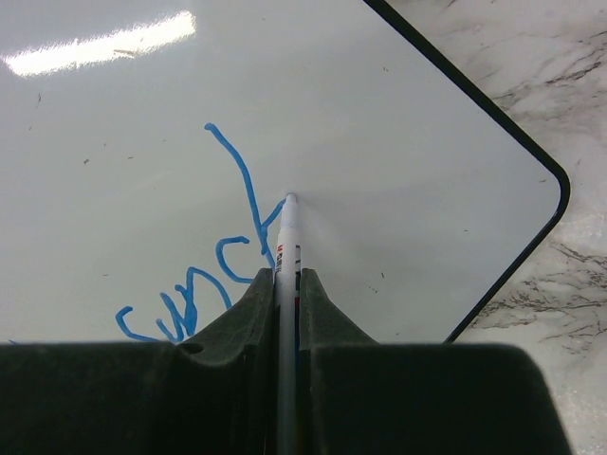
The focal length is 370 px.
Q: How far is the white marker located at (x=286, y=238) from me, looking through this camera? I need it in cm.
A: 15.6 cm
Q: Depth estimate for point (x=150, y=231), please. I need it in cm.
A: 17.9 cm
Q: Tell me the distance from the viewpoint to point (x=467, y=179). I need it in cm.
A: 19.8 cm
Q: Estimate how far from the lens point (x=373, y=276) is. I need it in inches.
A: 8.3 in
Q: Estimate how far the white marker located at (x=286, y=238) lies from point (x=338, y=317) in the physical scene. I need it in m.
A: 0.067 m
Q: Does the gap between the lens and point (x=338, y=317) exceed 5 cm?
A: yep
